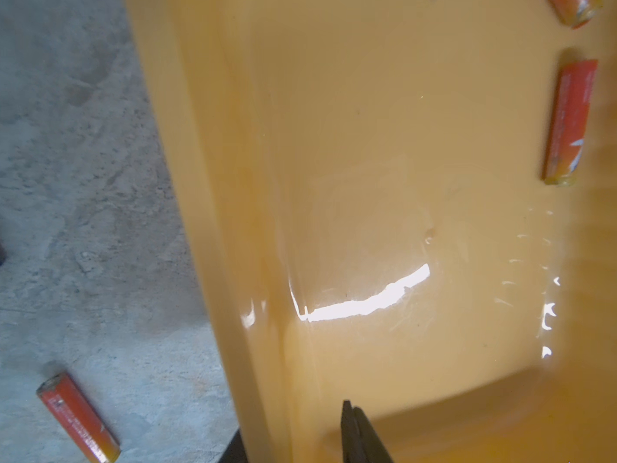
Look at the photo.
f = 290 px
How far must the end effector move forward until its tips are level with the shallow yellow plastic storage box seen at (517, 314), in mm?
52 millimeters

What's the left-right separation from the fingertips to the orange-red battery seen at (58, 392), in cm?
Left: 10.1 centimeters

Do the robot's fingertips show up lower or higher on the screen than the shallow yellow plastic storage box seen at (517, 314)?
Lower

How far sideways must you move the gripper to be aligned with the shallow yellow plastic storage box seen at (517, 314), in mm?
Right: 102 millimeters

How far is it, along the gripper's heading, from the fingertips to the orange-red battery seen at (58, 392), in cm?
1.7 centimeters

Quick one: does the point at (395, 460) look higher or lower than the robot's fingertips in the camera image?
Lower

